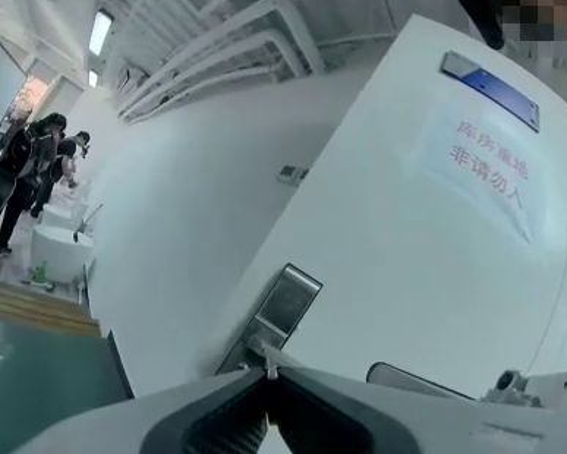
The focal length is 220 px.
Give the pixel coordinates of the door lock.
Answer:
(284, 315)

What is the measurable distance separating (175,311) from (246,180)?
727 mm

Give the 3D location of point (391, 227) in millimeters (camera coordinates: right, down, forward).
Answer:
(183, -2, 362)

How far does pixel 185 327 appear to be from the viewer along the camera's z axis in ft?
2.863

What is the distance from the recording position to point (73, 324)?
116.2 centimetres

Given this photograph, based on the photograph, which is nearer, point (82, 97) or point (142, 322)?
point (142, 322)

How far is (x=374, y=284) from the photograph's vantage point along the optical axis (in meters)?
0.340

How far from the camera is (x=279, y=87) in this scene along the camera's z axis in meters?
1.345

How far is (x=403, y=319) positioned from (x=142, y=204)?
1.938 meters

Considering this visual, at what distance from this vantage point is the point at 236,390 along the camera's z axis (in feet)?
0.235

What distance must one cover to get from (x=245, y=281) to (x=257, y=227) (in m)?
0.527

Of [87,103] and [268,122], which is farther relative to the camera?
[87,103]

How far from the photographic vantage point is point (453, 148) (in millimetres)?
384

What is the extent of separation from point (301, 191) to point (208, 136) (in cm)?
136.3

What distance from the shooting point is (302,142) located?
3.198 feet

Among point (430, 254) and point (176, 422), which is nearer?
point (176, 422)

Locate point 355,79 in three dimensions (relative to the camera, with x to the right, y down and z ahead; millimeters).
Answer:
(364, -743, 1025)

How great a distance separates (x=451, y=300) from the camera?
31.2cm
